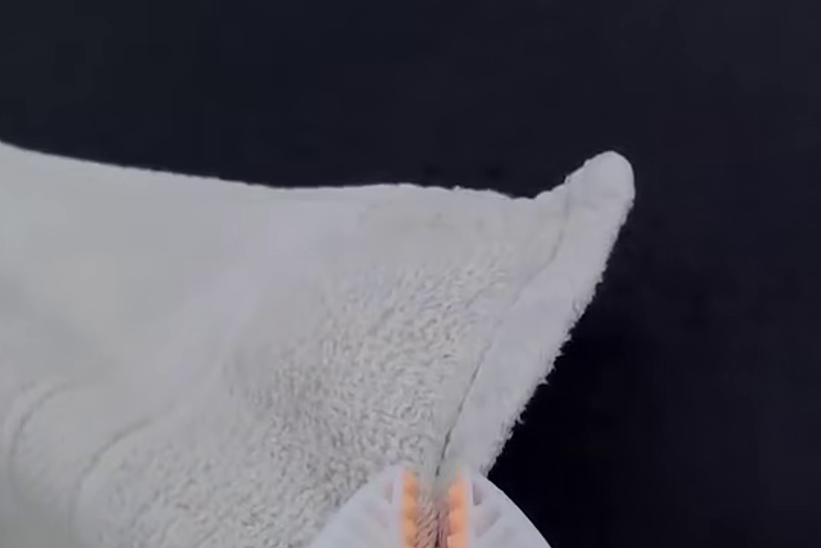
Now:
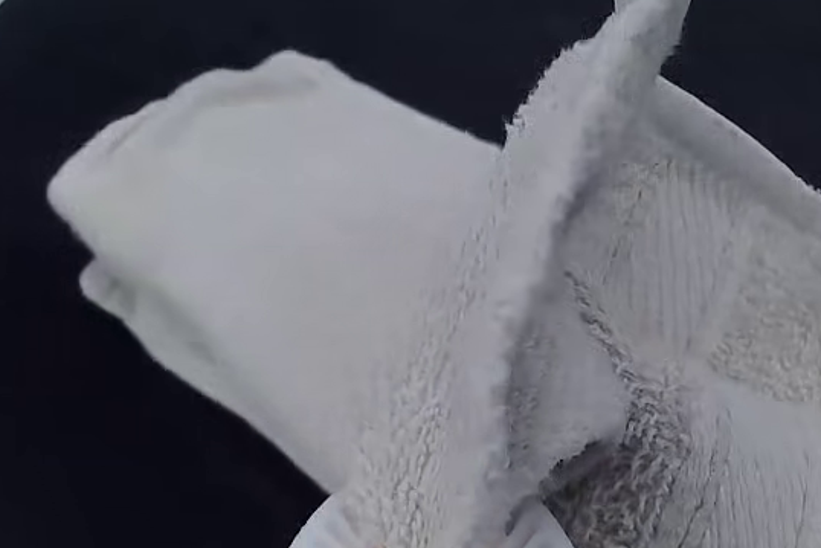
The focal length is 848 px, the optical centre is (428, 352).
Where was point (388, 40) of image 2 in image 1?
out of view
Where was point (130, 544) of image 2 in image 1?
out of view
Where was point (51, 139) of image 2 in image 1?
out of view
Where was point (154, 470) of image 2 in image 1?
out of view
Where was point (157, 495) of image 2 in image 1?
out of view
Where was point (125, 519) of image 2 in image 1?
out of view
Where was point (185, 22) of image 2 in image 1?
out of view
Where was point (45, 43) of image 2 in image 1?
out of view
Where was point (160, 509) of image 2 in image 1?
out of view
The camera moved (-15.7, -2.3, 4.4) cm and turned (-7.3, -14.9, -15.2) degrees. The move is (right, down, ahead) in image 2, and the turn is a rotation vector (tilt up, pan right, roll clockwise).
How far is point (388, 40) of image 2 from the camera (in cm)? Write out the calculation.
Same point in image 1: out of view, so can't triangulate
Estimated depth: about 29.5 cm
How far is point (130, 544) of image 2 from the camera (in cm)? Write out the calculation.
Same point in image 1: out of view, so can't triangulate
Estimated depth: about 23.4 cm
